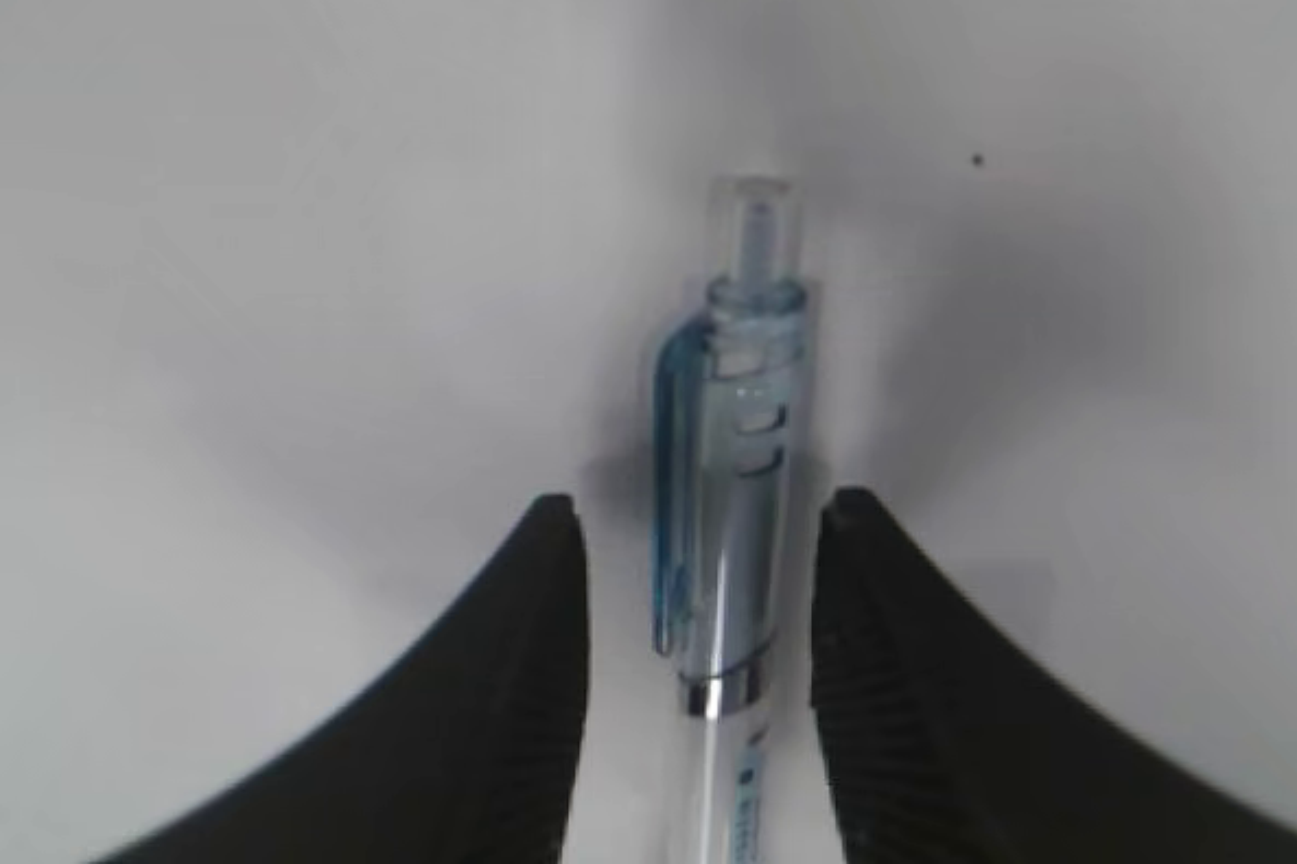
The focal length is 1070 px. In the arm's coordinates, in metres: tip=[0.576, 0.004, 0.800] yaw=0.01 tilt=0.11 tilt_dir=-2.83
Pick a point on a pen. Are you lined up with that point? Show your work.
Pen: at (740, 469)
Going straight down, the gripper lands at: (694, 522)
Gap right in the picture ≈ 0.005 m
Gap up in the picture ≈ 0.008 m
Picture right, in the arm's axes = (cos(yaw), sin(yaw)) = (cos(0.01), sin(0.01)) = (1.000, 0.010)
Picture up, in the arm's axes = (-sin(yaw), cos(yaw)) = (-0.010, 1.000)
Move = gap right × picture right + gap up × picture up = 0.005 × (1.000, 0.010) + 0.008 × (-0.010, 1.000) = (0.005, 0.008) m
Target = tip + move = (0.576, 0.004) + (0.005, 0.008) = (0.581, 0.012) m
Distance to move = √(0.005² + 0.008²) = 0.009 m
Lined up (within 0.02 m)? 0.009 < 0.02, so yes
